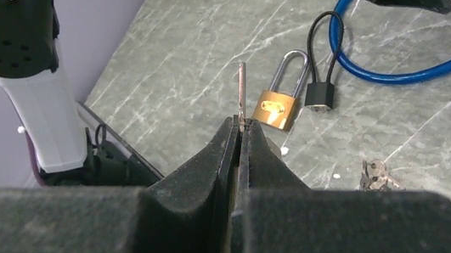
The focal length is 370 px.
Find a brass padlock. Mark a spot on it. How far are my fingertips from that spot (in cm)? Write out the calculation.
Where the fingertips would meet: pixel (242, 124), depth ≈ 14.9 cm
Brass padlock: pixel (273, 109), depth ≈ 49.7 cm
Forward = object depth - fingertip depth = 49.7 - 14.9 = 34.8 cm
Right of the fingertips ≈ 2.8 cm
Down from the fingertips ≈ 2.4 cm
Total distance = √(forward² + right² + down²) = √(34.8² + 2.8² + 2.4²) = 35.0 cm
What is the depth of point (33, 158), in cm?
48.8
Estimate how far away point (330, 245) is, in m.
0.030
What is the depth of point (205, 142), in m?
0.561
